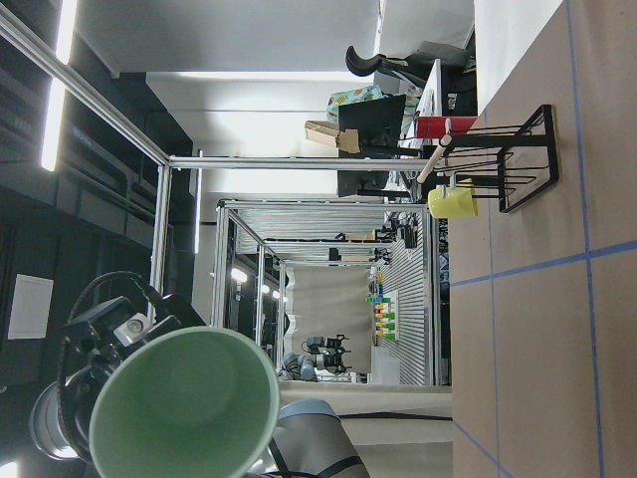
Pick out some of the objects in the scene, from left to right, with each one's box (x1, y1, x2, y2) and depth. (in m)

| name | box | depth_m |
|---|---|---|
| black computer monitor | [337, 95, 406, 197] | 2.290 |
| red cylinder | [416, 117, 477, 138] | 1.329 |
| black wire dish rack | [433, 105, 559, 213] | 0.909 |

